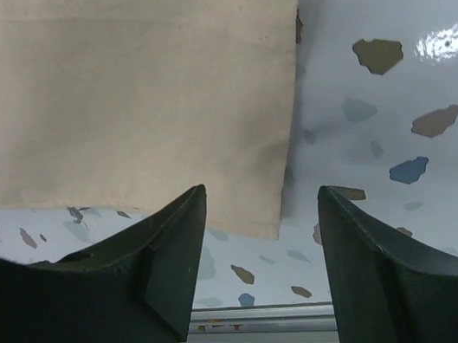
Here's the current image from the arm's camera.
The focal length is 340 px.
[request] From the fingertips, how far forward (along the gripper axis) is the beige cloth at (x=138, y=58) (centimetres)? Leave out the unit.
[reply] 6.0
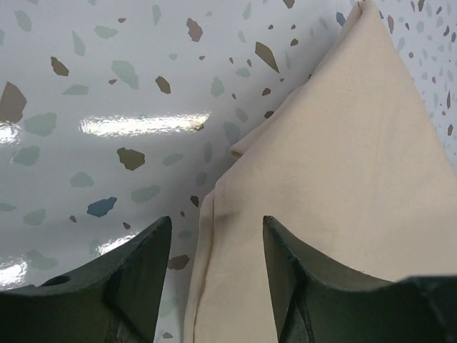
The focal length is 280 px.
[request] From the fingertips, how far forward (along the gripper axis) is the beige cloth at (x=348, y=164) (centimetres)? Leave out the unit.
[reply] 6.1
